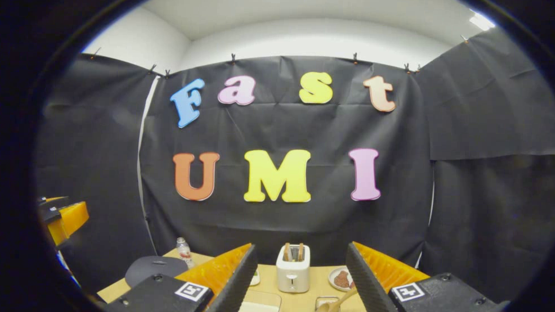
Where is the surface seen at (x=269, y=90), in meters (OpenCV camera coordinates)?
(-0.057, -0.449, 1.035)

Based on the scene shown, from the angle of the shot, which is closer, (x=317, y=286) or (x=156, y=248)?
(x=317, y=286)

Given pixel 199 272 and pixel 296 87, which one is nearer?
pixel 199 272

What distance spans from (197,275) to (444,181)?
1.097 meters

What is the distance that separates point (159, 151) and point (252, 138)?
0.638m

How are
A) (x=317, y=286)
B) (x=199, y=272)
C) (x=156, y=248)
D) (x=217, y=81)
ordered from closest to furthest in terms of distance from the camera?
1. (x=199, y=272)
2. (x=317, y=286)
3. (x=156, y=248)
4. (x=217, y=81)

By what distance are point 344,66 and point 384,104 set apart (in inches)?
15.38

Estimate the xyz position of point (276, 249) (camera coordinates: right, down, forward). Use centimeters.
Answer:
(-2.0, 57.0, 86.5)

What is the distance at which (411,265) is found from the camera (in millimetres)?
694

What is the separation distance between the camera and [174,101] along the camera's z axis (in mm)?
1093

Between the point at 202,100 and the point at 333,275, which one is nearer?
the point at 333,275

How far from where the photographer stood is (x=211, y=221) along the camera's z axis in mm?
924

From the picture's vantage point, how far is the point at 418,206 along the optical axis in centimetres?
75.8

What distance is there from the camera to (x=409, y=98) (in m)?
0.885

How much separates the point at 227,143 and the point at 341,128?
0.634m

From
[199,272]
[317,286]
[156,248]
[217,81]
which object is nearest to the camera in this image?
[199,272]

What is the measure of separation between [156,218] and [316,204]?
1.014 meters

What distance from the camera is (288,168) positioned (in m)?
0.951

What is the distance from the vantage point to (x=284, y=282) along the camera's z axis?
19.99 inches

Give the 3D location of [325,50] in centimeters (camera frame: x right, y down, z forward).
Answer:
(30.6, -87.6, 105.7)

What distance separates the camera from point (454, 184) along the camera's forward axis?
57.0 centimetres

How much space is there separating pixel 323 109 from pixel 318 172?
0.402 meters

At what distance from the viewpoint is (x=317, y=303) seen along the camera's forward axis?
0.357m
